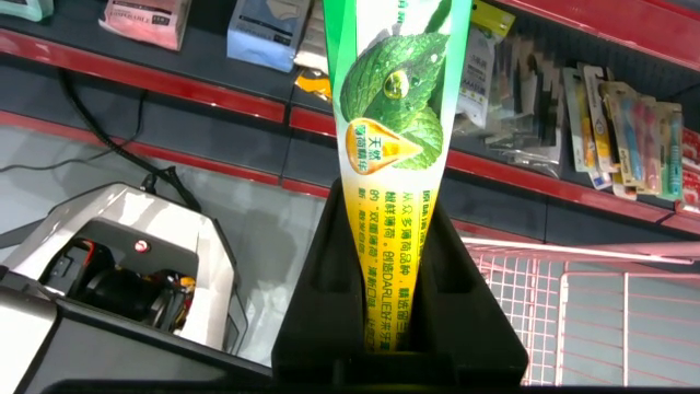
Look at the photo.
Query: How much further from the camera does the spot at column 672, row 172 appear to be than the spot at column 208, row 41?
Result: In this image, the spot at column 672, row 172 is behind the spot at column 208, row 41 by roughly 5in.
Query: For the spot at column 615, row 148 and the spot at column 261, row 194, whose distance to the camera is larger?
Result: Of the spot at column 615, row 148 and the spot at column 261, row 194, the one farther from the camera is the spot at column 261, row 194.
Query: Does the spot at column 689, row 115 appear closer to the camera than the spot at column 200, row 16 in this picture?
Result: Nope
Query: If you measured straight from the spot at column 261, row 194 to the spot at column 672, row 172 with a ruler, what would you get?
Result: The spot at column 261, row 194 and the spot at column 672, row 172 are 42in apart.
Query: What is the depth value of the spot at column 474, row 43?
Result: The spot at column 474, row 43 appears at a camera distance of 25in.
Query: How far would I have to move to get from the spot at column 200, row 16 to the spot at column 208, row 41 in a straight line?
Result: The distance of the spot at column 200, row 16 from the spot at column 208, row 41 is about 2in.
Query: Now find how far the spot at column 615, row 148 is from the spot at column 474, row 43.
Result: The distance separating the spot at column 474, row 43 and the spot at column 615, row 148 is roughly 16in.
